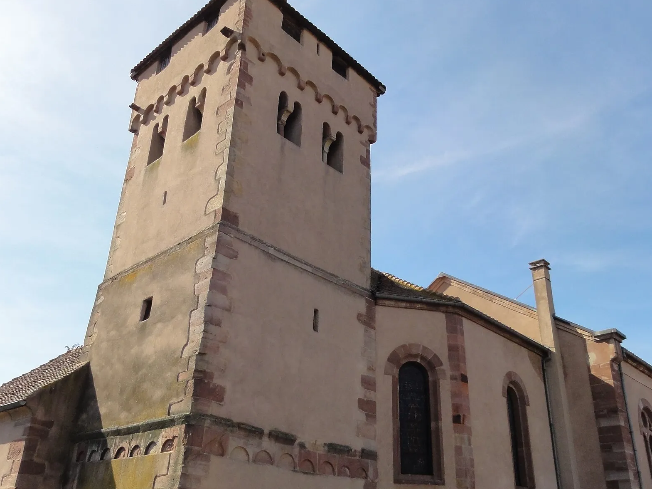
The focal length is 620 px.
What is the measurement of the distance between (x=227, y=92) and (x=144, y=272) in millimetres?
4158

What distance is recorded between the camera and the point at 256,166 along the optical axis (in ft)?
42.1

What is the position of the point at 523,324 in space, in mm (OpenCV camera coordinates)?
(5747, 2318, 17921)

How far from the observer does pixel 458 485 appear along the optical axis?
12.3 meters

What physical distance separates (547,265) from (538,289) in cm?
74

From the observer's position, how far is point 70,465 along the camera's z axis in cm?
1180

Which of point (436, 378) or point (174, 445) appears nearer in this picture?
point (174, 445)

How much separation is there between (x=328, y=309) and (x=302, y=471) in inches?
131

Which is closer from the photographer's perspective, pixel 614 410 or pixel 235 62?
pixel 235 62

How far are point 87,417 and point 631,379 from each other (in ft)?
49.2

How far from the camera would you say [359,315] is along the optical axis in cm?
1347

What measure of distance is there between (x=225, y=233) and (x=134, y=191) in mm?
4293

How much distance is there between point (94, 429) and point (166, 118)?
733 cm

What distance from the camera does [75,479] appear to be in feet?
37.5

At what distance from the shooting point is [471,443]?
1289cm

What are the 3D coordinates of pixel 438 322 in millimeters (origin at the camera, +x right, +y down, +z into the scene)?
(2548, 1771, 14034)

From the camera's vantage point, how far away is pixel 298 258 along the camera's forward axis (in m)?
12.7

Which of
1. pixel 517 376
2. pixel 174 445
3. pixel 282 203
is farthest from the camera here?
pixel 517 376

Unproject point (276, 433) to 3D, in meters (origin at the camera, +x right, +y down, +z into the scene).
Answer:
(-0.86, 3.26, 10.70)

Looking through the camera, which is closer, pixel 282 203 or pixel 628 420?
pixel 282 203

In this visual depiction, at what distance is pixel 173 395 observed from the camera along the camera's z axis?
10.2 meters

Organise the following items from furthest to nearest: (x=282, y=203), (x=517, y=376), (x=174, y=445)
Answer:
(x=517, y=376), (x=282, y=203), (x=174, y=445)

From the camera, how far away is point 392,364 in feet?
43.9
